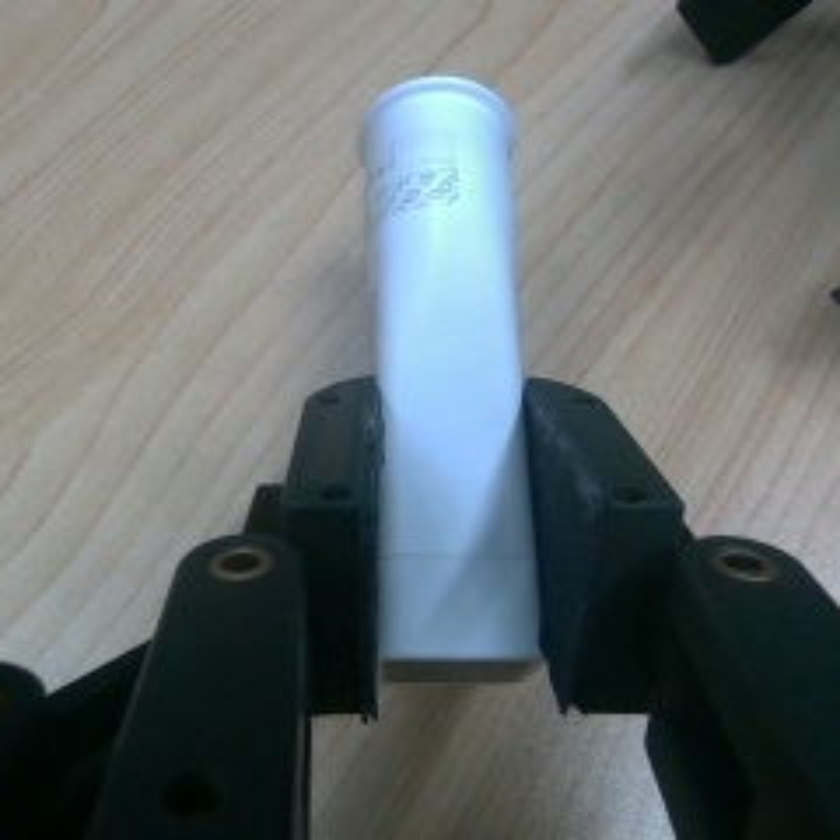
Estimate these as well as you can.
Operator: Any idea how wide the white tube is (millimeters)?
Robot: 18 mm
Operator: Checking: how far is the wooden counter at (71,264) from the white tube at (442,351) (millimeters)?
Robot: 101 mm
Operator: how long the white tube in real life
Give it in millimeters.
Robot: 75 mm
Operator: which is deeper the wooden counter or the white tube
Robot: the wooden counter
